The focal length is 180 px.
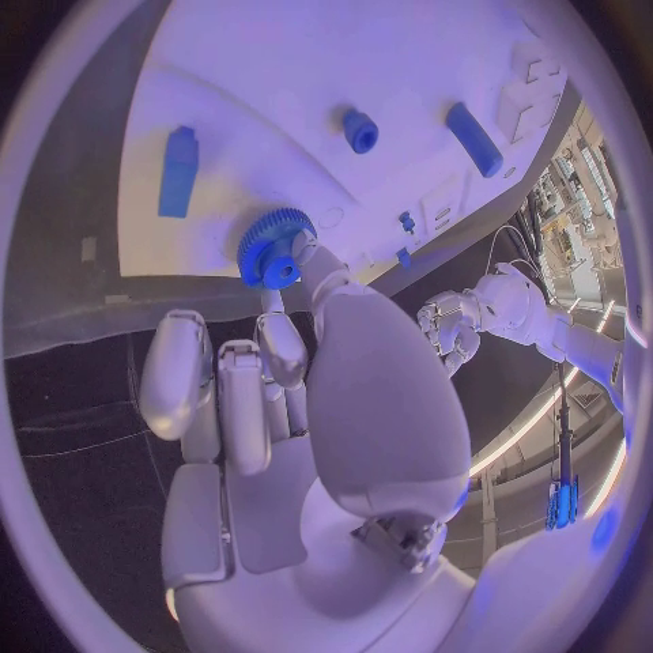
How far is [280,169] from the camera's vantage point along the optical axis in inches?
3.38

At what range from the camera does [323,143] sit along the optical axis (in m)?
0.069

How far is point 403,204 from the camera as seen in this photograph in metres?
0.161

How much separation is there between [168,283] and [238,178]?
0.341 ft

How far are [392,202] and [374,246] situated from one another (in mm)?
78

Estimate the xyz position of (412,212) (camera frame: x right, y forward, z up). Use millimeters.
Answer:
(109, 184, 106)

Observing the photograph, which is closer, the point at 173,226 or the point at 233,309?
the point at 173,226

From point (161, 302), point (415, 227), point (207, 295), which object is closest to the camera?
point (161, 302)

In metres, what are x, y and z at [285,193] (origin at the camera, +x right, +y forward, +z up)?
(-0.022, 0.103, 0.066)

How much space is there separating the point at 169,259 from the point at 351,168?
0.126 m

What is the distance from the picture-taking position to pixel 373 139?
0.059 m

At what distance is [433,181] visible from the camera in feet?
0.459

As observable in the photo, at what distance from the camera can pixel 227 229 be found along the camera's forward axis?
0.346 ft

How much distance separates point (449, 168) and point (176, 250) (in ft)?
0.779

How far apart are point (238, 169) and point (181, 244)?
5.6cm

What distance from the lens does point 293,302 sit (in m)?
0.299

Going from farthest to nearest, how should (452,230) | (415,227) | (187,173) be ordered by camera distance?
(452,230)
(415,227)
(187,173)

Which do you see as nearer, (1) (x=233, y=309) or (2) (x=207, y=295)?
(2) (x=207, y=295)

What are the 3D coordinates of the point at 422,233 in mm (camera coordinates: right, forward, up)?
(158, 244, 115)

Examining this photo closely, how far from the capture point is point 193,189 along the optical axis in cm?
7.0

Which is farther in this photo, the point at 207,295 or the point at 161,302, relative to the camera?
the point at 207,295

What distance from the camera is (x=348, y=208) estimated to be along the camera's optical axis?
0.139 meters

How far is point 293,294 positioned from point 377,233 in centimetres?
14.1
